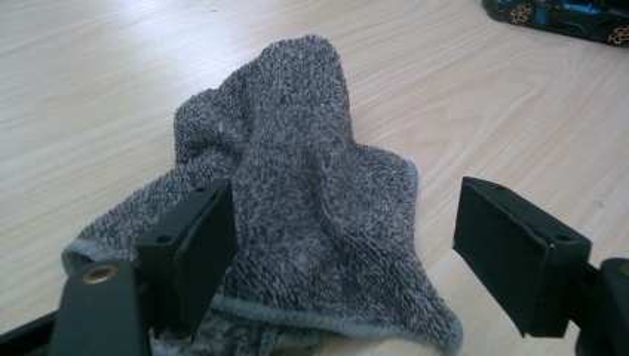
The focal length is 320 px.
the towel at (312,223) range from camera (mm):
134
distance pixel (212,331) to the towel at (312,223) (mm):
54
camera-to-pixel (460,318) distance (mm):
149
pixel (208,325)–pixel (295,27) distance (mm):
254
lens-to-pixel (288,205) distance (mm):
125
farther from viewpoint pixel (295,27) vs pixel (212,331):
pixel (295,27)
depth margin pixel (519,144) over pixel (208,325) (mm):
108
